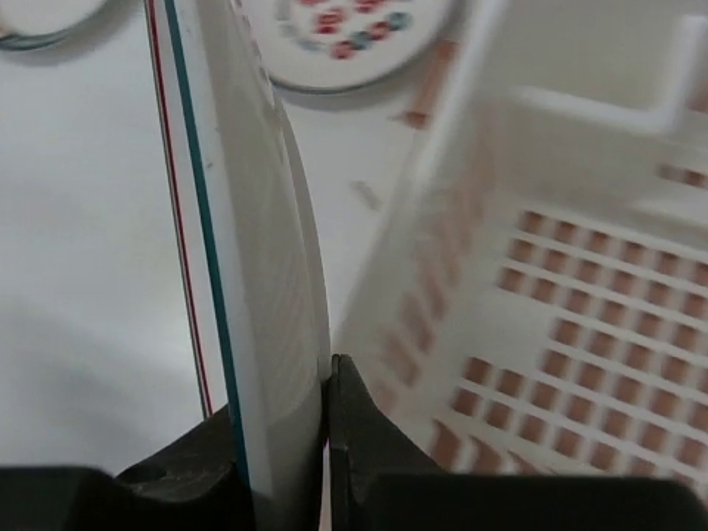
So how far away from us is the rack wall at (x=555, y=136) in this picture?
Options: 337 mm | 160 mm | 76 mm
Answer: 337 mm
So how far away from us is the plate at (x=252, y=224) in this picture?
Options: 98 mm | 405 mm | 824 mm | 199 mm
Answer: 98 mm
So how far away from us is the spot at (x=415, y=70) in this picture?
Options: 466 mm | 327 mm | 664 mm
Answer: 466 mm
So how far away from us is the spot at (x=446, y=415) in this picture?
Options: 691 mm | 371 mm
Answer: 371 mm
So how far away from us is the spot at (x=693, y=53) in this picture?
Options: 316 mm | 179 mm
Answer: 316 mm
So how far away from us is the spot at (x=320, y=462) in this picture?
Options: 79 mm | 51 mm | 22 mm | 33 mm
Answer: 79 mm
